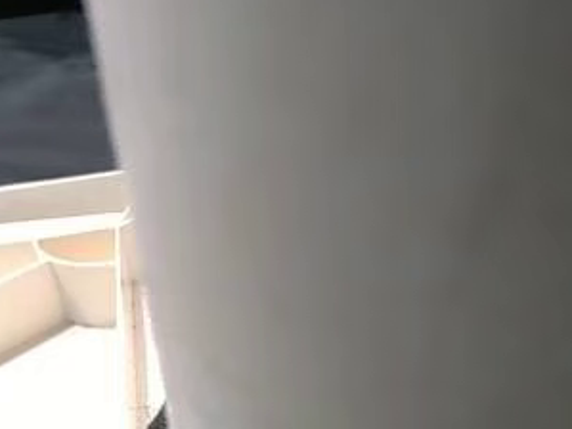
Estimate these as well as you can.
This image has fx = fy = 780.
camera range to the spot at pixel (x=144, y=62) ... 4.8 cm
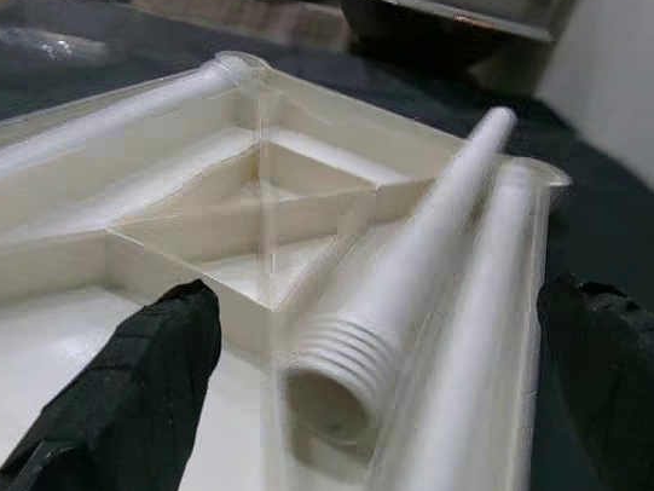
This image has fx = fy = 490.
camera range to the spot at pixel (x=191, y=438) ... 8.6 cm
